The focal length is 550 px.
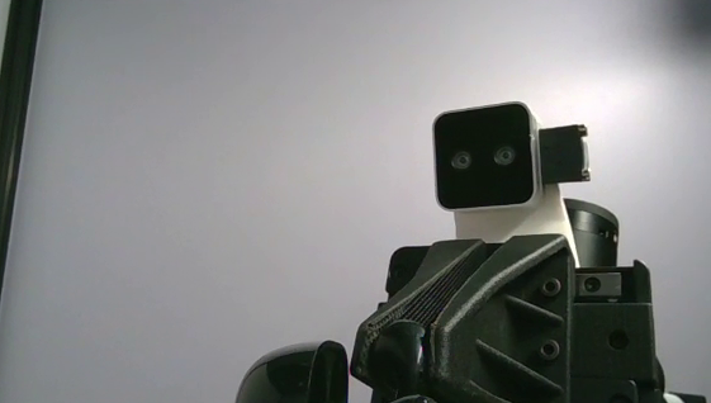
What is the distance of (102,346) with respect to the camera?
77.7cm

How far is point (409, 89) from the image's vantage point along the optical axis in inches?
30.27

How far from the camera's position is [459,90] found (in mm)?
755

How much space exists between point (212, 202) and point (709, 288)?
0.661m

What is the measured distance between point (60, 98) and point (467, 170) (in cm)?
82.4

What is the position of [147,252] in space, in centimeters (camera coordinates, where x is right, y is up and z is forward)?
(-28.7, -7.2, 79.2)

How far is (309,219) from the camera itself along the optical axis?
2.486 feet

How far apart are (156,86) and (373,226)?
390 millimetres

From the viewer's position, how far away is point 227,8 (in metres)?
0.851

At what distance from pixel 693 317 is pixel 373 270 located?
1.329 ft

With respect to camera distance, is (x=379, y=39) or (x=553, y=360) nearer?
(x=553, y=360)

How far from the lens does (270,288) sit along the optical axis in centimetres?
74.9

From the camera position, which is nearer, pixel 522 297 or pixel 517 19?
pixel 522 297

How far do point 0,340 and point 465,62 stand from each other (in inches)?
29.84

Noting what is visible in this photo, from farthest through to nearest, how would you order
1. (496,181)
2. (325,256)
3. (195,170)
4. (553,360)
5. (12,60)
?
(12,60)
(195,170)
(325,256)
(496,181)
(553,360)

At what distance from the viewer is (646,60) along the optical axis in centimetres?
71.1

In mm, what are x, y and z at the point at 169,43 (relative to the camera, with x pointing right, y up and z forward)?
(-277, 236, 855)

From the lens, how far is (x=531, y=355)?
6.50 inches

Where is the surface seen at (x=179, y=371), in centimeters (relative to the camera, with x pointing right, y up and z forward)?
(-23.3, -22.7, 75.0)

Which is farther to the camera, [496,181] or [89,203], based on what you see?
[89,203]

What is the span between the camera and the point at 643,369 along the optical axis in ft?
0.542

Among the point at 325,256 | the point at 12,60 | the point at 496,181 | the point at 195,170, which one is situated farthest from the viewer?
the point at 12,60

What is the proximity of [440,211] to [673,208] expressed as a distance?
298 mm
